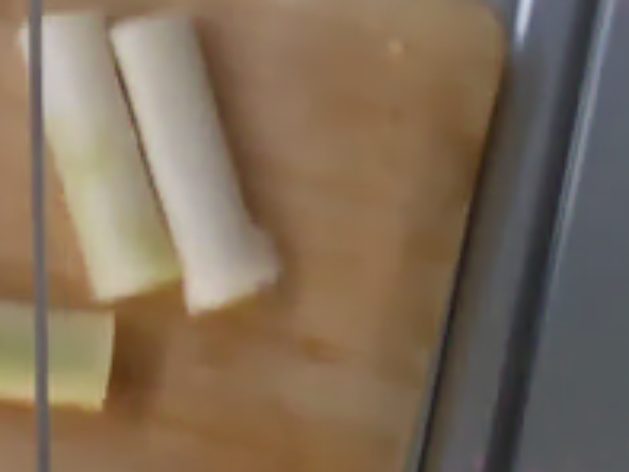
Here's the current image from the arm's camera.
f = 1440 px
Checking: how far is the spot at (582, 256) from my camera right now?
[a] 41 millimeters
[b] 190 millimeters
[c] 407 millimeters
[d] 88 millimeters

c

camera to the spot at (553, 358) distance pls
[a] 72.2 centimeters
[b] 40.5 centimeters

b

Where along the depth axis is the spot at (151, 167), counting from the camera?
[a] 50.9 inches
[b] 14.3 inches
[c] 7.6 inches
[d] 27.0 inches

b

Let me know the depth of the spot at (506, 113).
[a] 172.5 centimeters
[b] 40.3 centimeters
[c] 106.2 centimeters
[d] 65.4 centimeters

b

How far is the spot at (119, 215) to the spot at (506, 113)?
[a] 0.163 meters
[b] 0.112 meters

b

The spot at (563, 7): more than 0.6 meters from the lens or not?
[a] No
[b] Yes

a

